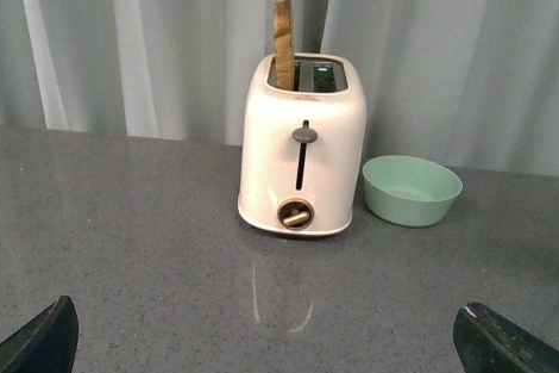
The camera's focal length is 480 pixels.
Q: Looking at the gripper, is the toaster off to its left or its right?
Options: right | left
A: right
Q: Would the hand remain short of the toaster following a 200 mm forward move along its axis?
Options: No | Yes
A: Yes
